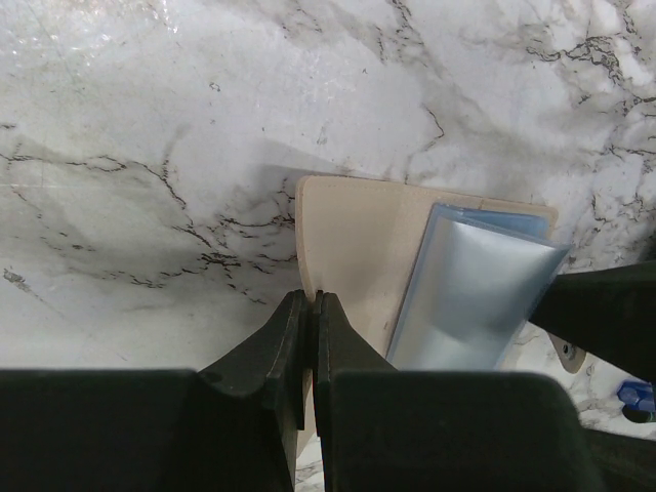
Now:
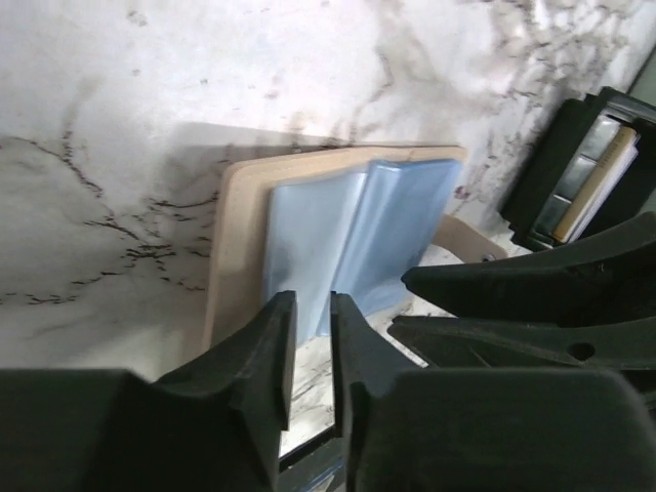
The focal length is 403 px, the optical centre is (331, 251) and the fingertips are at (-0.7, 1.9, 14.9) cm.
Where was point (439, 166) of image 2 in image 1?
[521, 220]
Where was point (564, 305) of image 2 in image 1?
out of view
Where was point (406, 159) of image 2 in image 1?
[476, 207]
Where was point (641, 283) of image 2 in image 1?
out of view
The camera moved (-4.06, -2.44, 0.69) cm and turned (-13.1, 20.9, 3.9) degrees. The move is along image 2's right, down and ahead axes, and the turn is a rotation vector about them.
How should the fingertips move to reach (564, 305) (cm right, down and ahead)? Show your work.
Match in image 1: out of view, so can't triangulate
Depth by eye ≈ 20.1 cm
Right of the camera = (x - centre x) × depth / focal length = (564 - 331) × 20.1 / 403 = 11.6 cm
Down from the camera = (y - centre y) × depth / focal length = (305 - 251) × 20.1 / 403 = 2.7 cm
From the fingertips = (right, down, depth) - fingertips = (11.6, 2.7, 20.1) - (-0.7, 1.9, 14.9) = (12.3, 0.8, 5.2) cm
Would the fingertips close on that exact spot? no
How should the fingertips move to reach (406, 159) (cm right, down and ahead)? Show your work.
Match in image 1: (476, 207)
Lens distortion: small
With the camera's turn undone = (476, 207) rotated by (13.1, -20.9, -3.9) degrees = (320, 109)
Shift in x = 320 - 406 = -86 px
Pixels from centre = 320 - 331 = -11 px
Depth = (focal length × move right - pixels from centre × move ahead) / shift = (403 × (-4.06) - (-11) × 0.69) / (-86) = (-1636.18 - (-7.59)) / (-86) = -1628.59 / (-86) = 18.9 cm
Right of the camera = (x - centre x) × depth / focal length = (406 - 331) × 18.9 / 403 = 3.5 cm
Down from the camera = (y - centre y) × depth / focal length = (159 - 251) × 18.9 / 403 = -4.3 cm
From the fingertips = (right, down, depth) - fingertips = (3.5, -4.3, 18.9) - (-0.7, 1.9, 14.9) = (4.2, -6.2, 4.0) cm
Would the fingertips close on that exact spot? no
